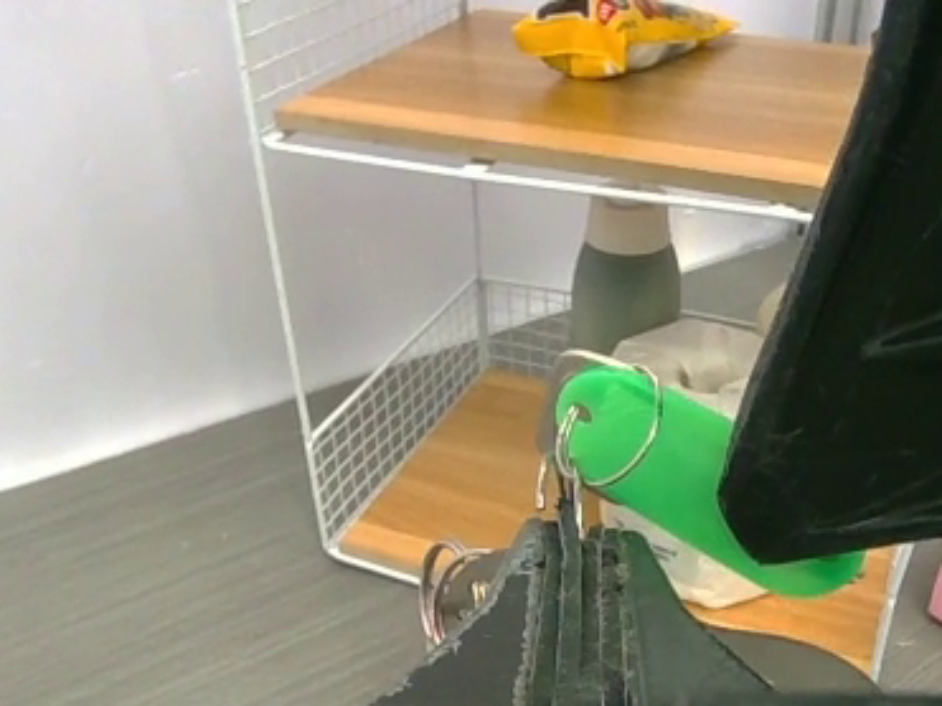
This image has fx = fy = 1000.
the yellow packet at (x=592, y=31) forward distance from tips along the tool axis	323 millimetres
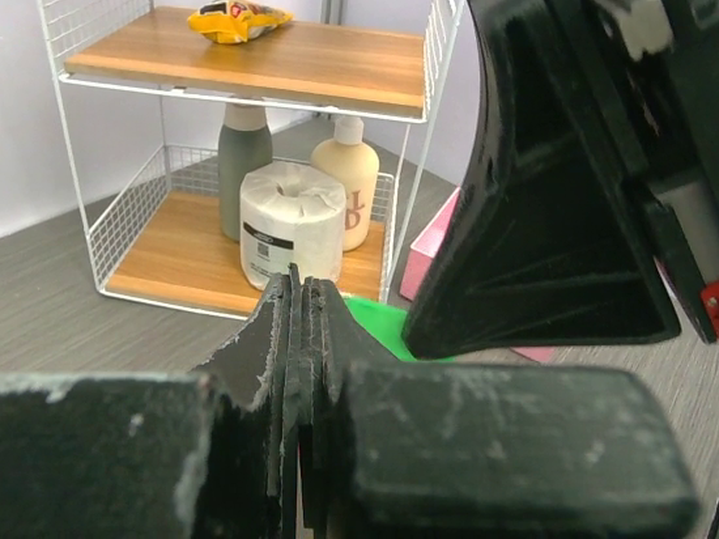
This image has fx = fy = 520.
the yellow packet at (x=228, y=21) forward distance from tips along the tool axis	339 millimetres
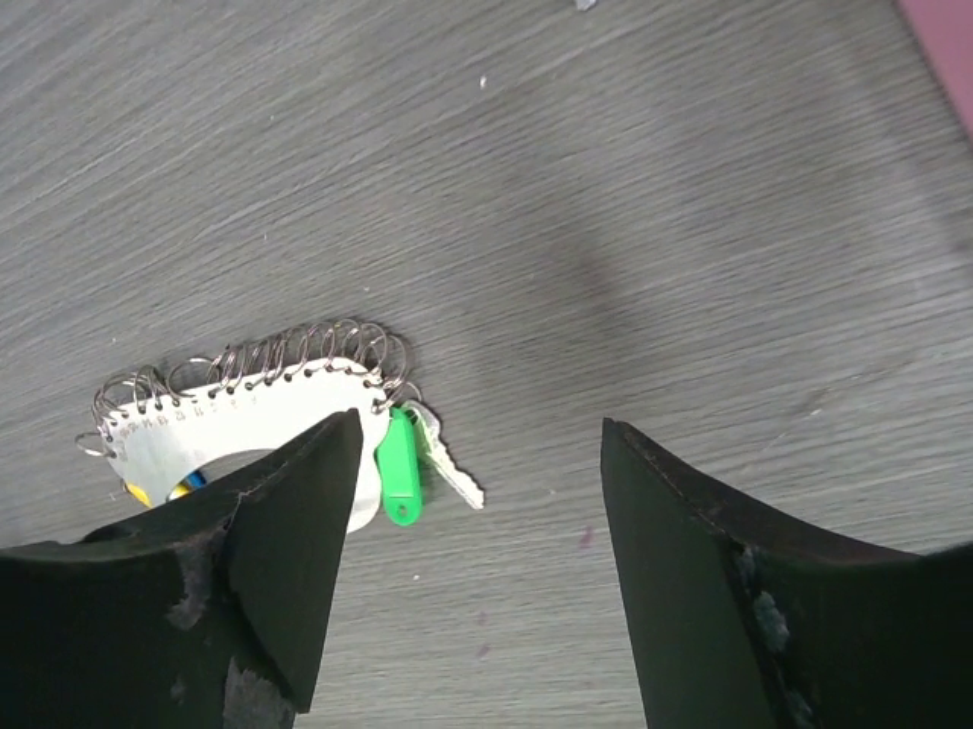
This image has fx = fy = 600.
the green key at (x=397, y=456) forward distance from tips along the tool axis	45 millimetres
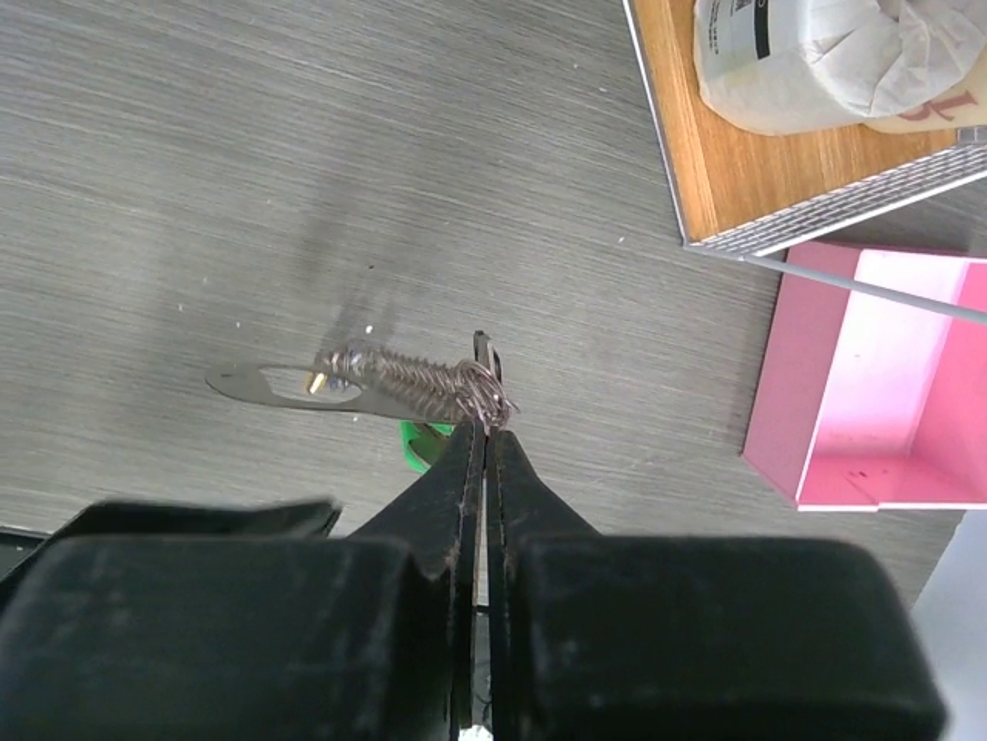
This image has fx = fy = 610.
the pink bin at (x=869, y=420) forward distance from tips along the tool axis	183 millimetres
